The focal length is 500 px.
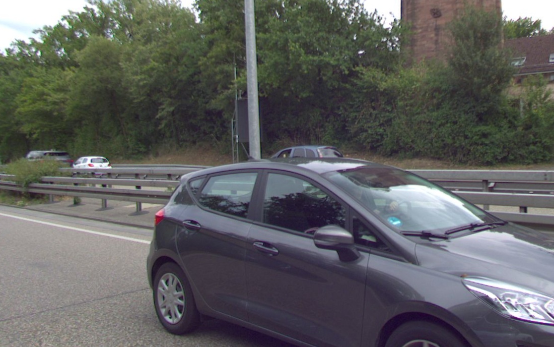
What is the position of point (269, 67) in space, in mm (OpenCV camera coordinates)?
(-427, -6369, 31074)

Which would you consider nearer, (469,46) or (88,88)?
(469,46)

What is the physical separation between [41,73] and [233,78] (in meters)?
38.8

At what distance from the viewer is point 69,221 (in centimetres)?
1103

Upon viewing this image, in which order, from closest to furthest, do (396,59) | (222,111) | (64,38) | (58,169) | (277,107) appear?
(58,169) < (396,59) < (277,107) < (222,111) < (64,38)

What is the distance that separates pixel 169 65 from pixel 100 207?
32061mm

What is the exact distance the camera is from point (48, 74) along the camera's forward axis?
65628 mm

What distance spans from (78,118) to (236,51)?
3492 cm

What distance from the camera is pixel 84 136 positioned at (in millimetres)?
61799

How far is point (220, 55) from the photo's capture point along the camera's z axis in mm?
36311

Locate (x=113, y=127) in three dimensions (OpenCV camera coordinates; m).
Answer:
(-17.49, -4.89, 56.17)

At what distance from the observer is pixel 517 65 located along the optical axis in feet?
73.2

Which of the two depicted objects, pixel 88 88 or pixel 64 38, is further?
pixel 64 38

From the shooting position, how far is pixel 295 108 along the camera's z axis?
3607 cm

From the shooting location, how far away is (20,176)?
1910 cm

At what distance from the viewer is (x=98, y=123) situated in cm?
5908

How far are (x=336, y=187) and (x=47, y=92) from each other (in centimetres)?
6360

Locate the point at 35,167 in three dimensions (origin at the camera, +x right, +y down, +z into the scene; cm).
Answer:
(-833, -22, 1844)

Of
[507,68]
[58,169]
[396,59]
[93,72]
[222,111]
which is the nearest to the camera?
[58,169]

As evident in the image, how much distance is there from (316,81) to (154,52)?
17.1 meters

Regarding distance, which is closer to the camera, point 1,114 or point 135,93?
point 135,93

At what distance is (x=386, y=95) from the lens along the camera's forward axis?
28.3m

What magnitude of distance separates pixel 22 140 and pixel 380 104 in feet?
216
